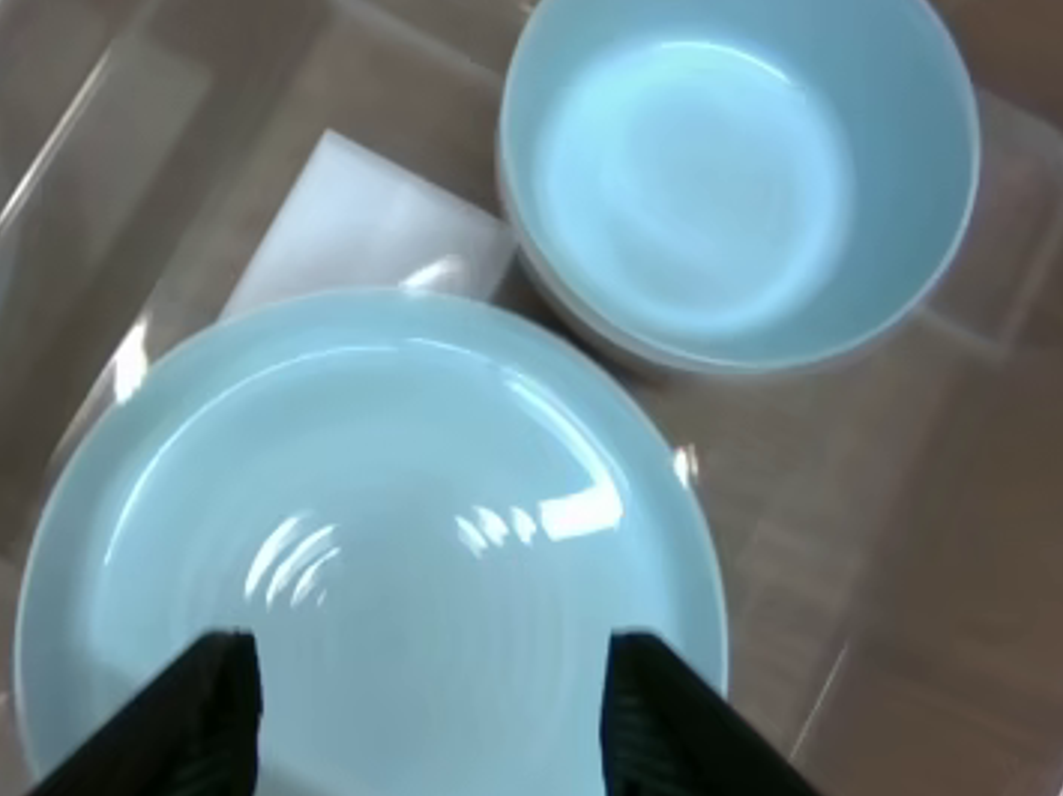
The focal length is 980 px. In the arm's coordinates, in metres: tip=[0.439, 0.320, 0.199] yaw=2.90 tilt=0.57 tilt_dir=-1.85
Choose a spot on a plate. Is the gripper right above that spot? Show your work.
Plate: pixel (372, 486)
Spot straight below the gripper: (400, 550)
Offset right in the picture ≈ -0.007 m
Offset up in the picture ≈ 0.018 m
Picture right, in the arm's axes = (cos(yaw), sin(yaw)) = (cos(2.90), sin(2.90)) = (-0.971, 0.239)
Picture up, in the arm's axes = (-sin(yaw), cos(yaw)) = (-0.239, -0.971)
Move = offset right · picture right + offset up · picture up = -0.007 · (-0.971, 0.239) + 0.018 · (-0.239, -0.971) = (0.002, -0.019) m
New position = tip + move = (0.439, 0.320) + (0.002, -0.019) = (0.441, 0.301) m
Length of the move = √(0.002² + (-0.019)²) = 0.019 m
Lined up (within 0.02 m)? 0.019 < 0.02, so yes
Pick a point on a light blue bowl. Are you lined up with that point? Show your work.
Light blue bowl: pixel (744, 130)
Spot straight below the gripper: (400, 550)
Offset right in the picture ≈ 0.098 m
Offset up in the picture ≈ 0.119 m
Picture right, in the arm's axes = (cos(yaw), sin(yaw)) = (cos(2.90), sin(2.90)) = (-0.971, 0.239)
Picture up, in the arm's axes = (-sin(yaw), cos(yaw)) = (-0.239, -0.971)
Move = offset right · picture right + offset up · picture up = 0.098 · (-0.971, 0.239) + 0.119 · (-0.239, -0.971) = (-0.124, -0.092) m
New position = tip + move = (0.439, 0.320) + (-0.124, -0.092) = (0.315, 0.228) m
Length of the move = √((-0.124)² + (-0.092)²) = 0.154 m
Lined up (within 0.02 m)? 0.154 ≥ 0.02, so no
